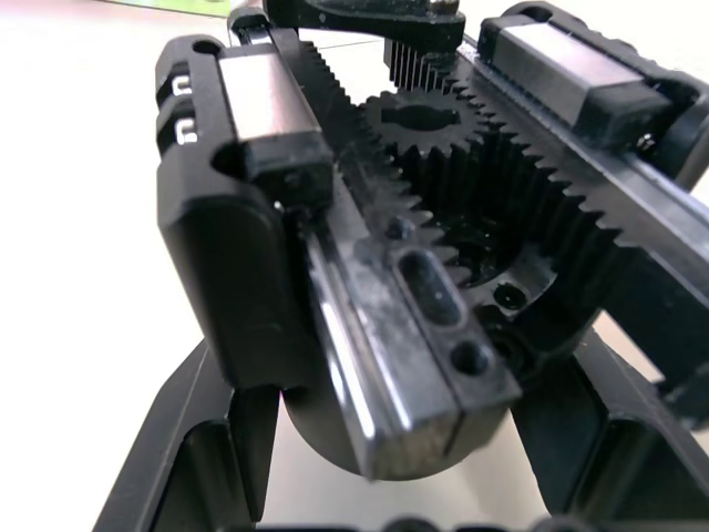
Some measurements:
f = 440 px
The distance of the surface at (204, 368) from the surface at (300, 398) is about sixteen millimetres.
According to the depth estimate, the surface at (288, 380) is fifty-eight millimetres from the camera.
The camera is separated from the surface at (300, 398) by sixty-eight millimetres.
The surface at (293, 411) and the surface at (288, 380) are nineteen millimetres apart.
